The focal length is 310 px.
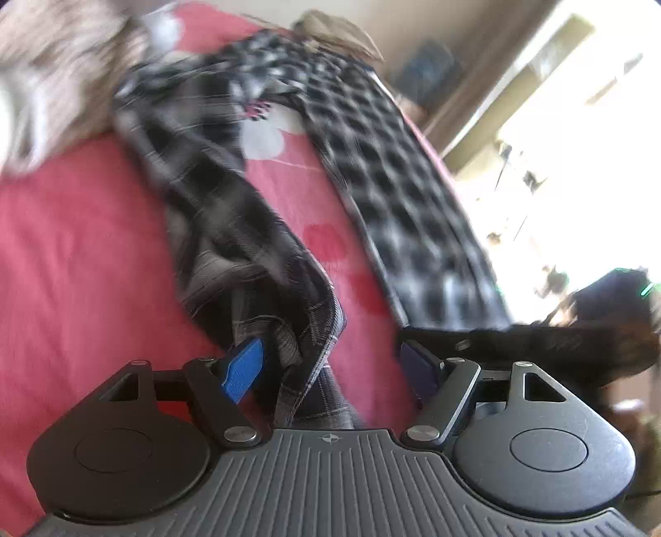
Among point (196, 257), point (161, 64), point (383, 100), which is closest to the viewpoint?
point (196, 257)

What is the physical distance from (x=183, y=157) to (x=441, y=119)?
170.9cm

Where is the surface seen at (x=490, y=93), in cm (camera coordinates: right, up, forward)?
(85.1, 97.6, 130.7)

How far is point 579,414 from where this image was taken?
0.192 ft

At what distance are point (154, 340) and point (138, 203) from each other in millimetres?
108

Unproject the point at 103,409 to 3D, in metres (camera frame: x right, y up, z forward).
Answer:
(-0.065, -0.039, 0.062)

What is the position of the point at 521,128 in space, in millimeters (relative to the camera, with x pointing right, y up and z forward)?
(1188, 918, 1525)

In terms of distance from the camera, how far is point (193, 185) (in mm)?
219

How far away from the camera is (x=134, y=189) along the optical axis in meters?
0.198

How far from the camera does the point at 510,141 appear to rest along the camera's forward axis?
161.4cm

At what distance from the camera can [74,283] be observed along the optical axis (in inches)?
5.50

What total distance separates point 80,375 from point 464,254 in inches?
17.30

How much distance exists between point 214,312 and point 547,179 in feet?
7.252

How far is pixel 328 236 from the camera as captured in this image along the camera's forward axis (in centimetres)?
29.5

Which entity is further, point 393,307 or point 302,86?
point 302,86

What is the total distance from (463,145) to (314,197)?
177.1 cm

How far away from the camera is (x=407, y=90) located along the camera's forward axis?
1.520 m

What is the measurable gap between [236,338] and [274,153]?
0.223 m

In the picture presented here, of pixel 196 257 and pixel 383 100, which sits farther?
pixel 383 100

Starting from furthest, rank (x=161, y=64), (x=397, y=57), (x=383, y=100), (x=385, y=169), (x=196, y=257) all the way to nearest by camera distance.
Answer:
(x=397, y=57) → (x=383, y=100) → (x=385, y=169) → (x=161, y=64) → (x=196, y=257)

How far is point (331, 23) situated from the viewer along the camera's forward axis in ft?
2.210

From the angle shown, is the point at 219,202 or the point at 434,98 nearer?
the point at 219,202

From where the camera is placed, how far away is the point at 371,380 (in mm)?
231
